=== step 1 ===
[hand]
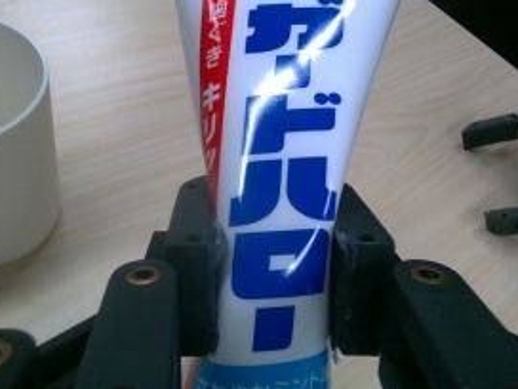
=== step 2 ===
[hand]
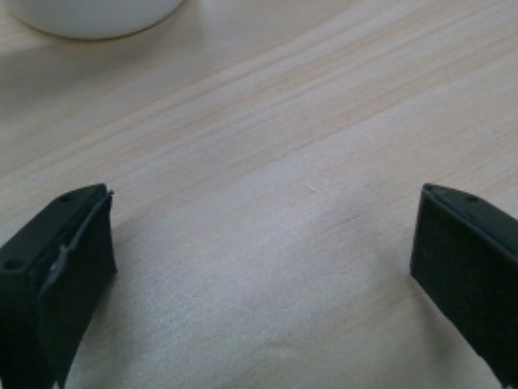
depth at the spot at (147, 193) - 113 mm
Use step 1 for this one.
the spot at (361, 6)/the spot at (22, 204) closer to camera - the spot at (361, 6)
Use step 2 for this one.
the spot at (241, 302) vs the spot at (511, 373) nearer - the spot at (511, 373)
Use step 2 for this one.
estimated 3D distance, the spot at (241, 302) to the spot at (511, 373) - 56 mm
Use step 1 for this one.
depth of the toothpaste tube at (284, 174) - 82 mm
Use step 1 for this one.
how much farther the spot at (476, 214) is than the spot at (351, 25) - 244 mm
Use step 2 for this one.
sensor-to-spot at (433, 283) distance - 90 mm
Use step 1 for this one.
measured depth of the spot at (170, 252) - 75 mm
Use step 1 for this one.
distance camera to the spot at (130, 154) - 261 mm
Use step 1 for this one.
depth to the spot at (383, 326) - 81 mm
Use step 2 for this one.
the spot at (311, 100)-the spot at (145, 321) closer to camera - the spot at (145, 321)
